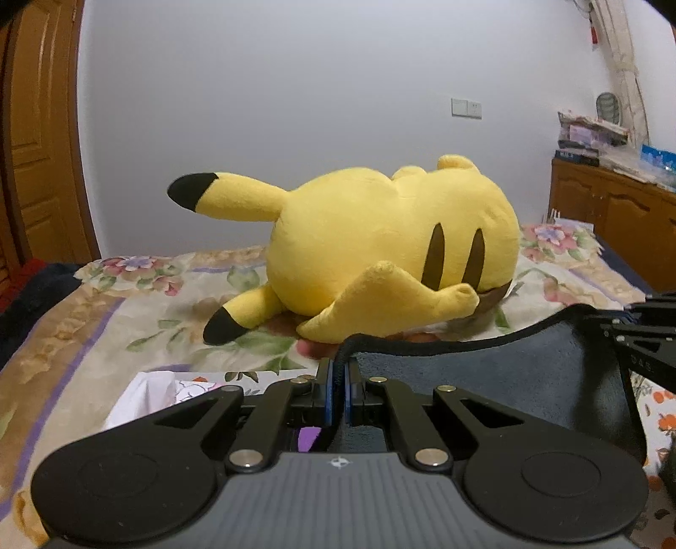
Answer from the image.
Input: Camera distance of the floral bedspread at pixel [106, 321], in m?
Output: 0.441 m
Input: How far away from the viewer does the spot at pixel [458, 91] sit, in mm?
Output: 1239 mm
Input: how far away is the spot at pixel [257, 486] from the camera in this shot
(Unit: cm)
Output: 5.0 cm
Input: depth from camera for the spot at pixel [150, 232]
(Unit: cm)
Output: 139.8 cm
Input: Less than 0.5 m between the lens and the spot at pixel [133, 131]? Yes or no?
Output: no
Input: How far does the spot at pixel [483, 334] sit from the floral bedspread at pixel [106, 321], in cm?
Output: 63.4 cm
